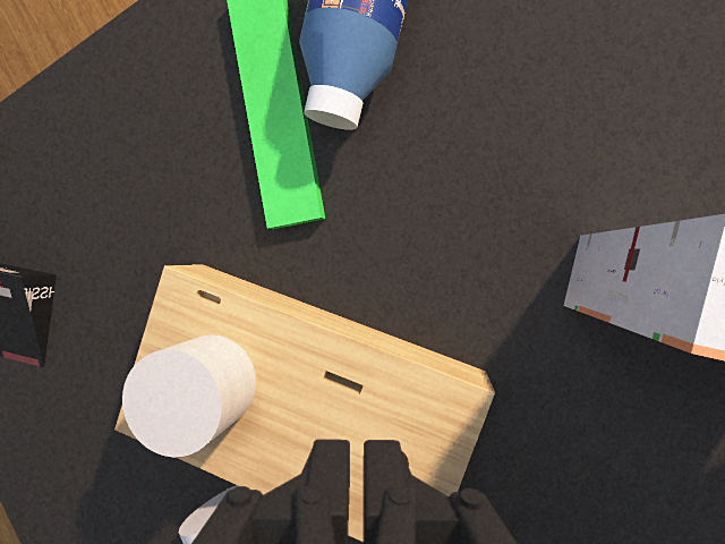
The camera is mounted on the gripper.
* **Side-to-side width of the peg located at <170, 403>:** 50 millimetres
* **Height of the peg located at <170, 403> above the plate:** 39 millimetres
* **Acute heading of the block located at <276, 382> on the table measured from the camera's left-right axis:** 19°
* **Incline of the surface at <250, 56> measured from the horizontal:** 0°
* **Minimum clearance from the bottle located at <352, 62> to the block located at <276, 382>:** 104 millimetres
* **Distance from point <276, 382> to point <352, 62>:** 170 millimetres
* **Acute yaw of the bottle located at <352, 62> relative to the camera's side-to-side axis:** 76°
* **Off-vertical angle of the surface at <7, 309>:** 68°
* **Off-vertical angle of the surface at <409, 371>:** 90°
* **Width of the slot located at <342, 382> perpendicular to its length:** 5 millimetres
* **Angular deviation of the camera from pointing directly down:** 10°
